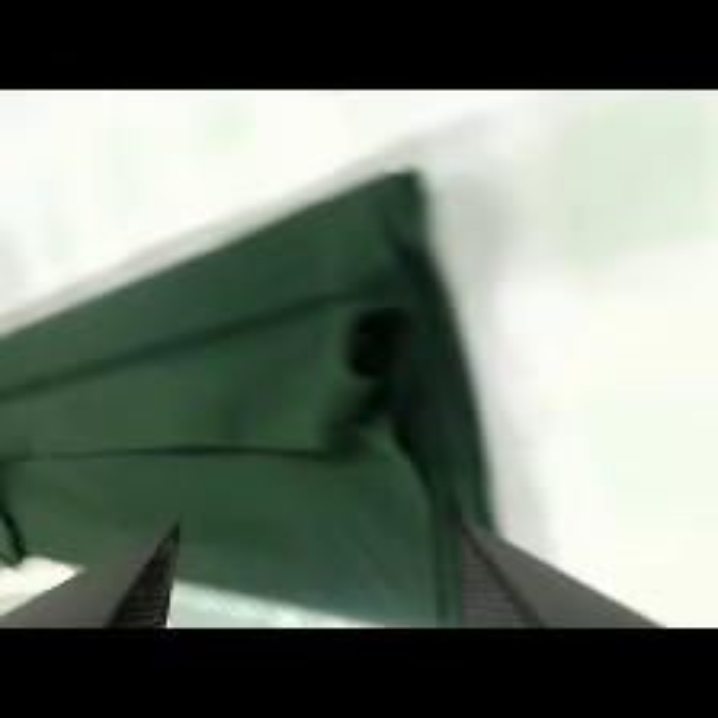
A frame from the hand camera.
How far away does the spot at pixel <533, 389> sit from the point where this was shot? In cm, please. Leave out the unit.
23.5

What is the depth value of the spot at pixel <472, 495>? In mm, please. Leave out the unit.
264

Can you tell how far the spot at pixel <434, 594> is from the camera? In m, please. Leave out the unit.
0.284

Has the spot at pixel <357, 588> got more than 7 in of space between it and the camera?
Yes.

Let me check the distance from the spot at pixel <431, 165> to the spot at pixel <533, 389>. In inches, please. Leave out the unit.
3.1

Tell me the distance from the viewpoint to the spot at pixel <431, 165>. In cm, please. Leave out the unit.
23.6

